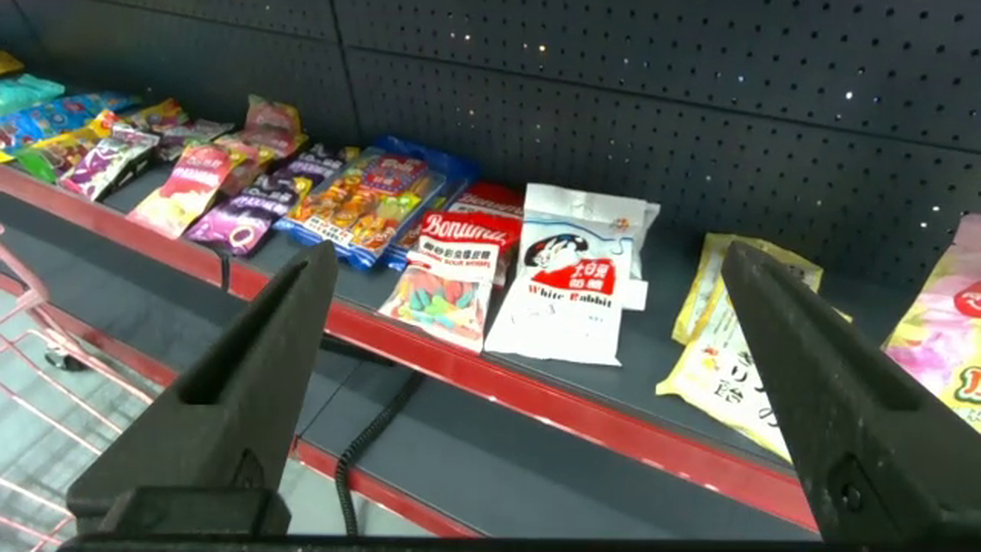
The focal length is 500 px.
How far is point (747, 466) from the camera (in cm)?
44.6
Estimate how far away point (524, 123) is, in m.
0.667
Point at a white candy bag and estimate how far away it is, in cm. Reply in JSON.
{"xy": [584, 229], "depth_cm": 58.2}
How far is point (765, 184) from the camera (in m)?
0.582
